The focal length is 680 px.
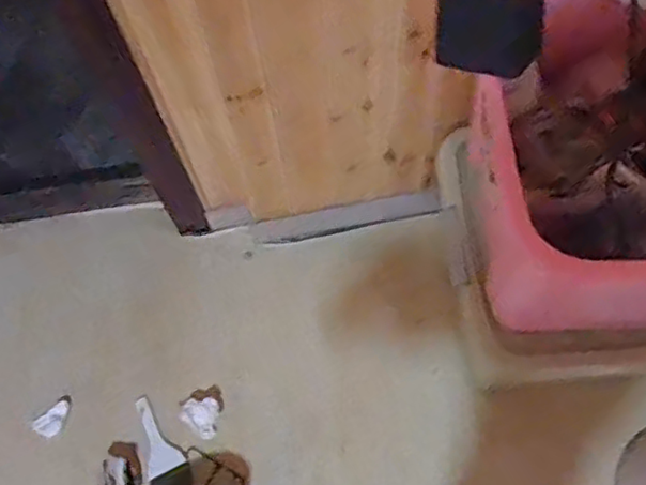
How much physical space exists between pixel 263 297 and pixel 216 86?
1.728ft

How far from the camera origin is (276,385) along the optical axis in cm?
132.7

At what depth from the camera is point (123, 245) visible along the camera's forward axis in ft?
4.808

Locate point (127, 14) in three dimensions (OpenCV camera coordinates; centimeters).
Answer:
(-25.4, -29.7, 88.5)

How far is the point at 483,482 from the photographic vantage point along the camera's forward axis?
1234mm

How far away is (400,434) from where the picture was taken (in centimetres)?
128.8

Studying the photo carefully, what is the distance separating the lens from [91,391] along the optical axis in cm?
136.3

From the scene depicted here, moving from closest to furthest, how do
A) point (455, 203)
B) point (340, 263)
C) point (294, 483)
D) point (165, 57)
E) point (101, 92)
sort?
1. point (165, 57)
2. point (455, 203)
3. point (294, 483)
4. point (340, 263)
5. point (101, 92)

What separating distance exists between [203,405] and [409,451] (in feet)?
1.331

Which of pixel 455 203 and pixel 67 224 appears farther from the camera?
pixel 67 224

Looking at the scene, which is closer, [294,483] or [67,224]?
[294,483]

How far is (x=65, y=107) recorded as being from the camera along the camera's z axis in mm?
1703

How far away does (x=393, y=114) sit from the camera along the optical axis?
3.722 ft

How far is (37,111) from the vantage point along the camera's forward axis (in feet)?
5.510

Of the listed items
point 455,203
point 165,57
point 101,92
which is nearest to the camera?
point 165,57

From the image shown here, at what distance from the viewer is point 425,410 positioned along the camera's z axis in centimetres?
131.1

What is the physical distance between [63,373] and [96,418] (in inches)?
4.62

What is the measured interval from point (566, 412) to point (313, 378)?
490 millimetres

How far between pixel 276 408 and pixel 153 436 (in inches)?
9.67

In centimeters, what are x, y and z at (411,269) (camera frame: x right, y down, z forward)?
(18.9, 5.7, 145.2)

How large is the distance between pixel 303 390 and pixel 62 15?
1.078 metres

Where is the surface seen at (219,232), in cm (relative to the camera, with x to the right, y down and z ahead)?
(-21.9, -2.0, 144.5)

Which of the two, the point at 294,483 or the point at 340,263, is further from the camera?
the point at 340,263
